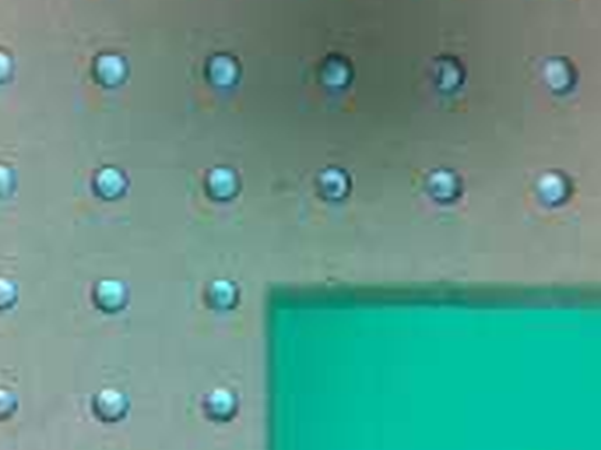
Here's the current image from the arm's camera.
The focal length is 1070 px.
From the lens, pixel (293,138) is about 24.4cm away.
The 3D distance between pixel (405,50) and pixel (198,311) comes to 7.5cm.
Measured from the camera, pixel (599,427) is 11.5cm away.
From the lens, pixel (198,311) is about 24.4cm away.
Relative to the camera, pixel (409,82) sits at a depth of 24.5cm.
